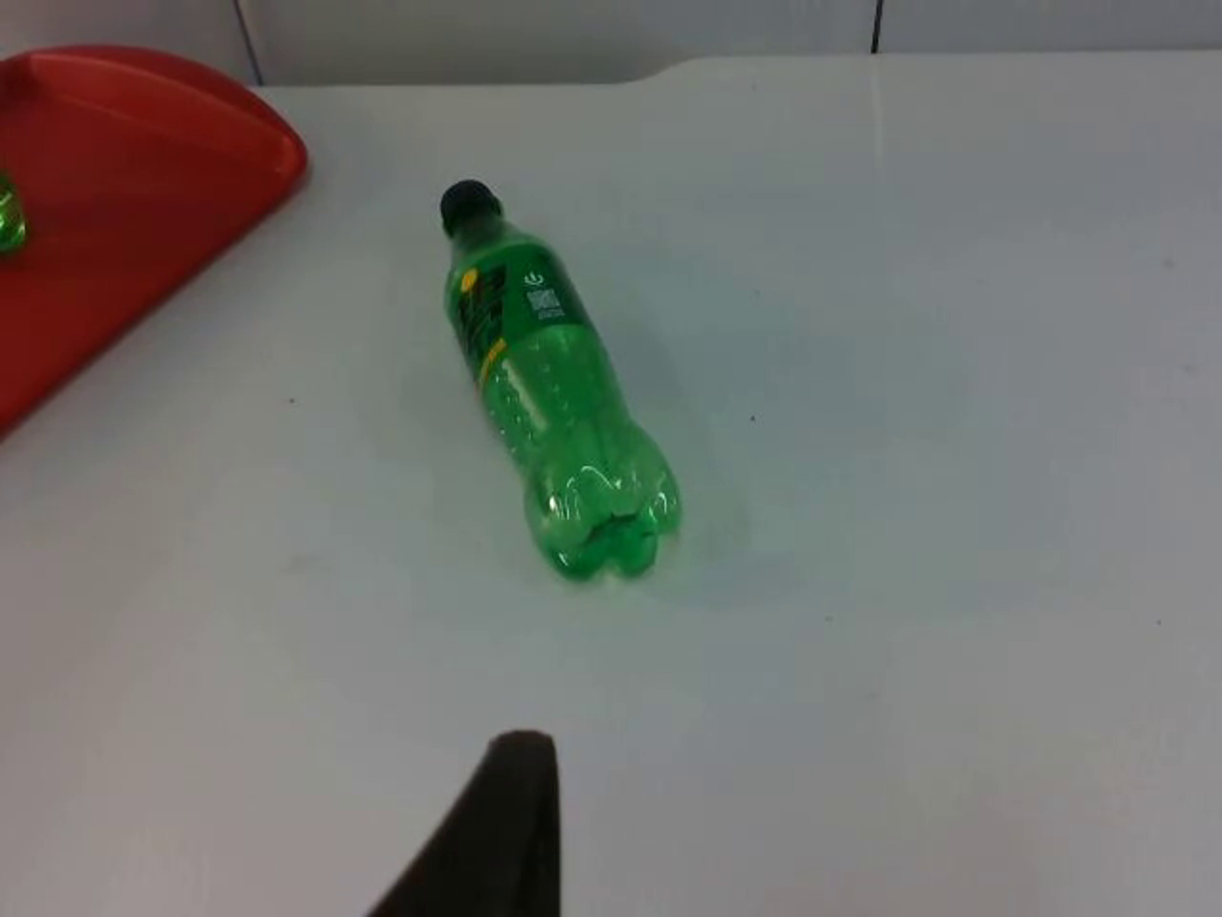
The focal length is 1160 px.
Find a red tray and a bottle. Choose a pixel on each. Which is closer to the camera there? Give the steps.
Red tray: pixel (142, 161), depth: about 67.9 cm
Bottle: pixel (600, 482), depth: about 44.9 cm
Compare the depths: 44.9 < 67.9
Answer: bottle
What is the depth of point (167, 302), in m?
0.602
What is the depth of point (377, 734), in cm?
43.3
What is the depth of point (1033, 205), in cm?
61.1
